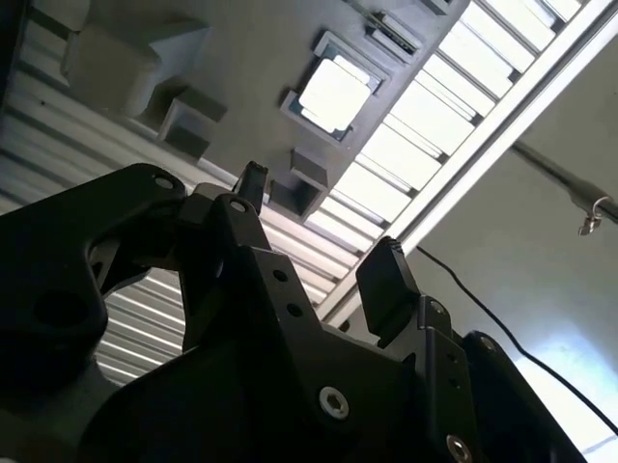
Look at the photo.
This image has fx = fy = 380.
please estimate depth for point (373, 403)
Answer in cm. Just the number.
7

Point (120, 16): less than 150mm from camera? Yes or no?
no

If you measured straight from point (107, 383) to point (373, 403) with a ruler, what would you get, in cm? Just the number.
5

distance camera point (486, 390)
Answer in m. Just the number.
0.10

